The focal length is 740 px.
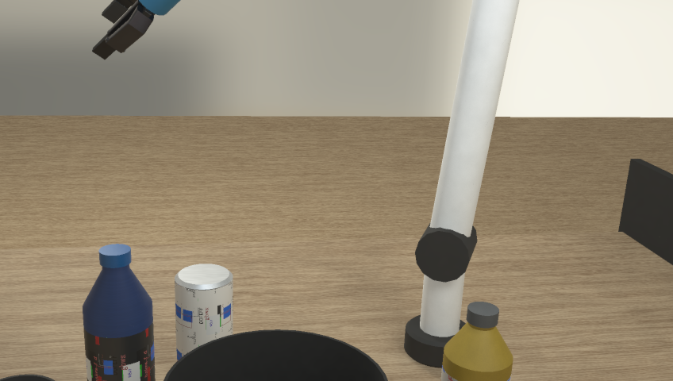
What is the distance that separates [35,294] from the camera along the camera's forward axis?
1049 mm

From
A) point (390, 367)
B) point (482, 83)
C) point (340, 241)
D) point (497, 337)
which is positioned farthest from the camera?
point (340, 241)

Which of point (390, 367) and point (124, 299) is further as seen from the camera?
point (390, 367)

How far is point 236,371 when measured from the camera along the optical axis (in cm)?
74.4

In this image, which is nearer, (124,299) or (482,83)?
(124,299)

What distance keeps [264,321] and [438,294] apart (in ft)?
0.820

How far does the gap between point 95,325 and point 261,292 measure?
39.3 centimetres

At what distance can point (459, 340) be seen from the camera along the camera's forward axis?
0.715 metres

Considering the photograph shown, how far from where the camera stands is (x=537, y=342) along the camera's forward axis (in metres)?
0.981

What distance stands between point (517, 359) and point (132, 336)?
48.1 cm

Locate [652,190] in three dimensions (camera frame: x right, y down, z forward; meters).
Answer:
(0.556, -0.001, 1.306)

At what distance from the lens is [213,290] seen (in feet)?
2.708

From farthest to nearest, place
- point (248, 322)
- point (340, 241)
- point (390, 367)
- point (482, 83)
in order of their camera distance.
point (340, 241) → point (248, 322) → point (390, 367) → point (482, 83)

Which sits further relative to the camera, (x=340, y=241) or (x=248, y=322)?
(x=340, y=241)

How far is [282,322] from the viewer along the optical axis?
3.290 ft

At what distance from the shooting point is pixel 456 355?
70.9 centimetres

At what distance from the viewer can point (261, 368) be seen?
755 mm

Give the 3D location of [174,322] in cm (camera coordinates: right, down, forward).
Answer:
(-21.6, 17.6, 99.0)

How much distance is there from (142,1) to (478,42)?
393 mm

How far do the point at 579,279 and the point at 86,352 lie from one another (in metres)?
0.774

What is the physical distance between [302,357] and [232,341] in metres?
0.074

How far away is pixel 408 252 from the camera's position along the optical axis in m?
1.260

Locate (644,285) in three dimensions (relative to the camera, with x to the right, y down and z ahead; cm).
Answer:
(48.5, 14.9, 117.1)
